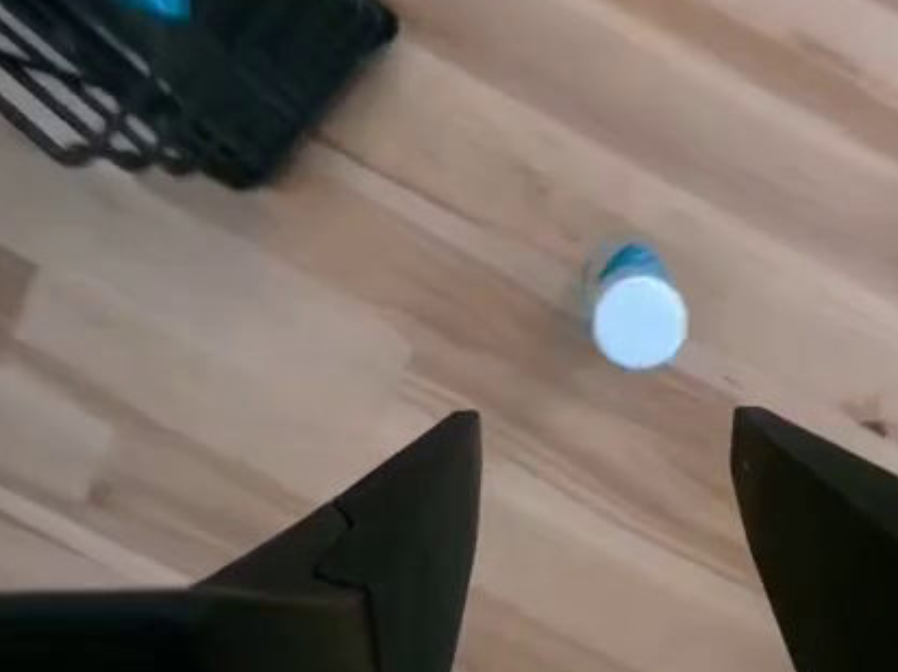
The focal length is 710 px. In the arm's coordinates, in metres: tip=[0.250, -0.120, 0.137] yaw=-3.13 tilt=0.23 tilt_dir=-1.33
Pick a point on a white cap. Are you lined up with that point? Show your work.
White cap: pixel (635, 322)
Where the gripper would land: (609, 356)
Offset right in the image ≈ 0.006 m
Offset up in the image ≈ 0.009 m
Image right, in the arm's axes = (cos(yaw), sin(yaw)) = (cos(-3.13), sin(-3.13)) = (-1.000, -0.012)
Image up, in the arm's axes = (-sin(yaw), cos(yaw)) = (0.012, -1.000)
Move = offset right × image right + offset up × image up = 0.006 × (-1.000, -0.012) + 0.009 × (0.012, -1.000) = (-0.006, -0.009) m
Goal = tip + move = (0.250, -0.120) + (-0.006, -0.009) = (0.244, -0.129) m
Length of the move = √((-0.006)² + (-0.009)²) = 0.011 m
Lined up (within 0.02 m)? 0.011 < 0.02, so yes
